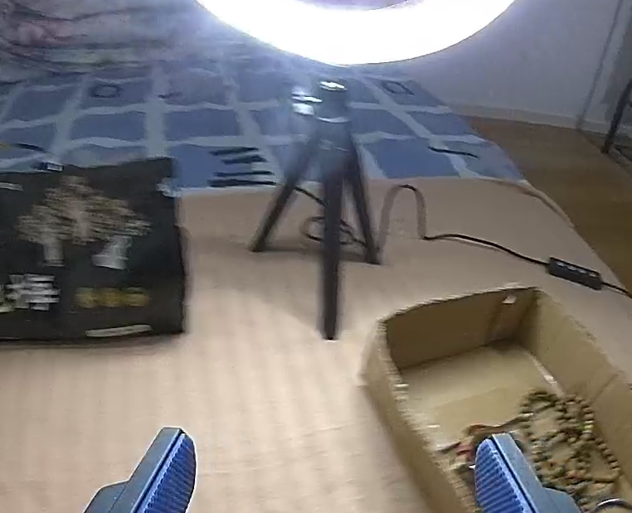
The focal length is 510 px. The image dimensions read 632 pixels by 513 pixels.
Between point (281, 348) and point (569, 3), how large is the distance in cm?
191.5

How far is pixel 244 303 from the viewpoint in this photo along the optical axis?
44.4 centimetres

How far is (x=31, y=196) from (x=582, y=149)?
198.2cm

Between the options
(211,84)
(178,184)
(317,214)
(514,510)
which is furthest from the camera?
(211,84)

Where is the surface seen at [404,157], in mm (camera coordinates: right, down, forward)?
(130, -148, 742)

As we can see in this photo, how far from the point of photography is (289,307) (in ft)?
1.464

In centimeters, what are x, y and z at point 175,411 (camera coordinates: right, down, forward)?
(-10.2, 10.9, 34.5)

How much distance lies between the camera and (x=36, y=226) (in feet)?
1.106

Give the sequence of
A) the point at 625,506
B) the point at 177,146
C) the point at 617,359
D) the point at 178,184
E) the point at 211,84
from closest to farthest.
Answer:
1. the point at 625,506
2. the point at 617,359
3. the point at 178,184
4. the point at 177,146
5. the point at 211,84

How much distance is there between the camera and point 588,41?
1.759 m

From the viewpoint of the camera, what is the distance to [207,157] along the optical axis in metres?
0.687

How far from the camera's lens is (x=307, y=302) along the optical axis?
1.494 feet

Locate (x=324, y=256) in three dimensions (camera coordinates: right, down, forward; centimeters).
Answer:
(0.7, 0.0, 41.6)

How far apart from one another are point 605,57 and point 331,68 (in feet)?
6.644

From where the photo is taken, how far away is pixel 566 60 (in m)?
1.796

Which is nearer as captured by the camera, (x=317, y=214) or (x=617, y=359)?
(x=617, y=359)

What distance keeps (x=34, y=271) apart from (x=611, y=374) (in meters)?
0.451

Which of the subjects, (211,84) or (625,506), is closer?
(625,506)

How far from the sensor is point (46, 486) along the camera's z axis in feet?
0.919

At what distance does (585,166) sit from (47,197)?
1.795 metres

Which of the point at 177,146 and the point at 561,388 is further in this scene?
the point at 177,146

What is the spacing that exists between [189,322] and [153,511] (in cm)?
34.0

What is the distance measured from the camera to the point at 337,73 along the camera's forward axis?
369 mm
